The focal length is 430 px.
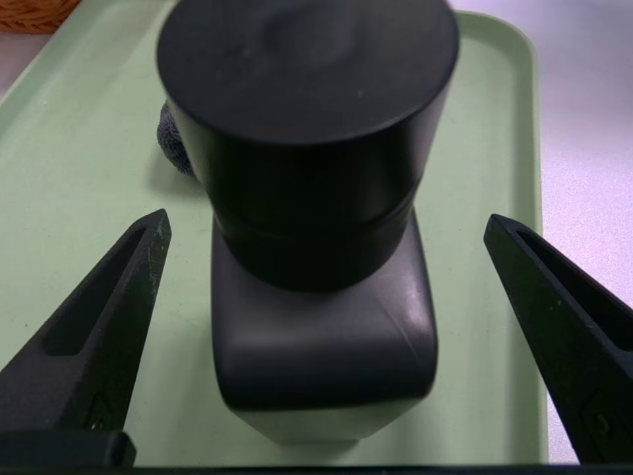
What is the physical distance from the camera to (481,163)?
211 mm

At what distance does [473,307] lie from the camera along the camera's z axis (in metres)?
0.17

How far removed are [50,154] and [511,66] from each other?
25.5 centimetres

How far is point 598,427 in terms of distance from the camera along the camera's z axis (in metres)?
0.08

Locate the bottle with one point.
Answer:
[320,322]

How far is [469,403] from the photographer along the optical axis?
15.5 centimetres

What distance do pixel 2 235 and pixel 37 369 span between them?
0.512ft

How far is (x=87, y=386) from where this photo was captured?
70mm

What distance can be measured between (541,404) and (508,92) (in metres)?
0.16

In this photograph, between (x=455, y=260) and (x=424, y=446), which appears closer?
(x=424, y=446)

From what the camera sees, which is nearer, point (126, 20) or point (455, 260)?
point (455, 260)

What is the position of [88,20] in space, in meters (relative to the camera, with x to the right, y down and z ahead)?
(-0.145, -0.137, 0.260)

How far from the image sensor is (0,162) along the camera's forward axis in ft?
0.69

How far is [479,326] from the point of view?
0.17 m

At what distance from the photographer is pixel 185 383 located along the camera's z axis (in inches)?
6.15

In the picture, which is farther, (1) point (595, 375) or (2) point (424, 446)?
(2) point (424, 446)

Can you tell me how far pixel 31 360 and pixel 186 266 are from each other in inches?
4.39

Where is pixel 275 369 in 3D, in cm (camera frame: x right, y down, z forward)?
(-0.7, 2.2, 7.0)
